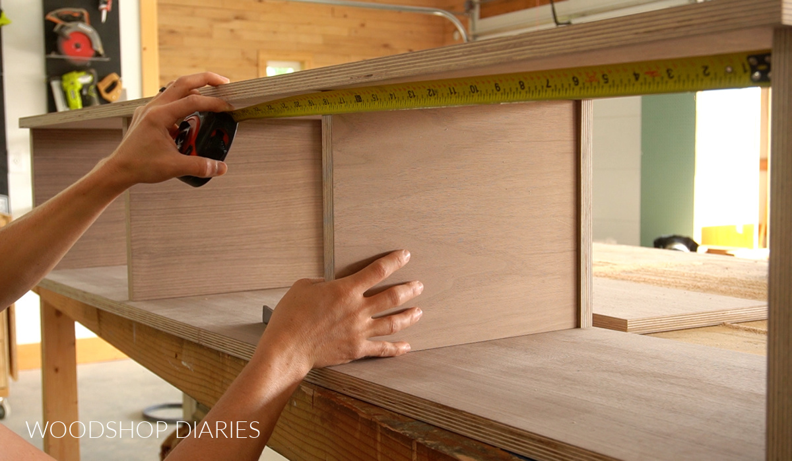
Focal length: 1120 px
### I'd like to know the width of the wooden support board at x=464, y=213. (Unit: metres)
about 0.29m

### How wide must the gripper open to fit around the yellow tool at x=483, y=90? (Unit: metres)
about 0.02m

